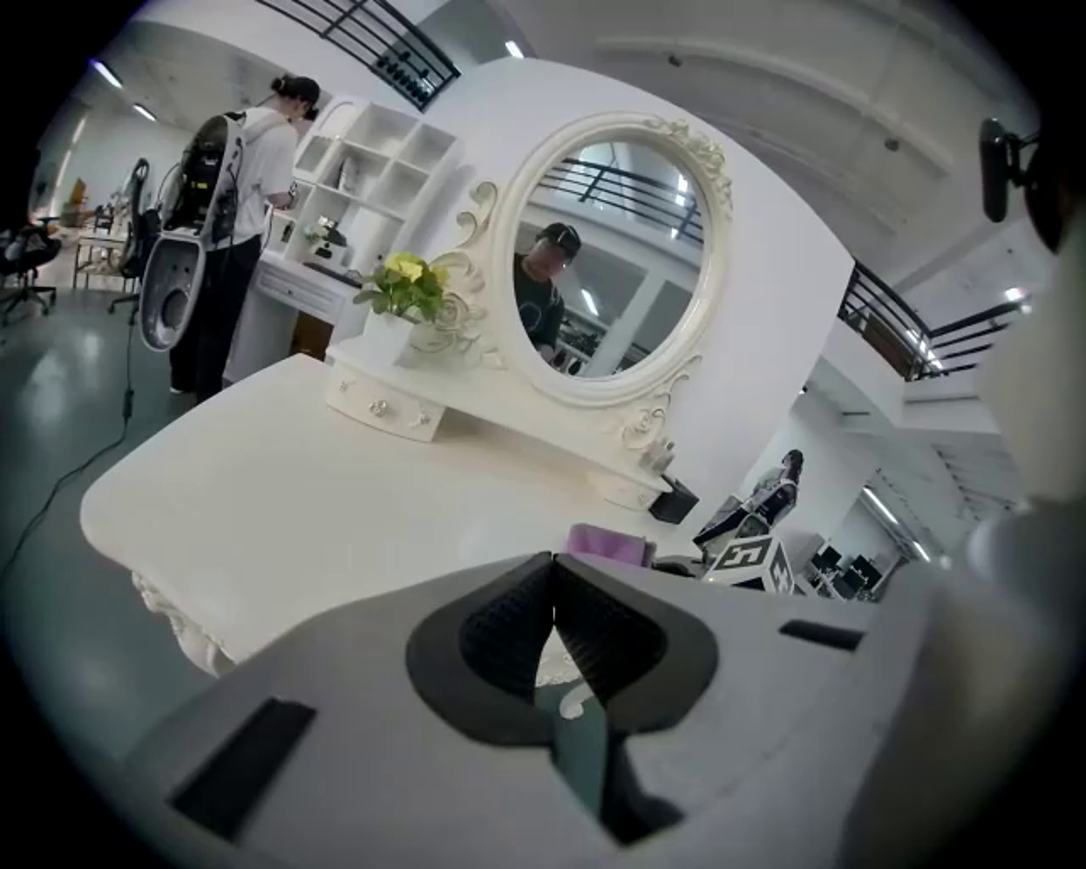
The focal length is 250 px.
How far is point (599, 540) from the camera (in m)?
0.320
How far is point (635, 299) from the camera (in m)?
2.815
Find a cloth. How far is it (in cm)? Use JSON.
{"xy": [610, 545], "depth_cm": 31.2}
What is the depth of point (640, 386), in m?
0.572
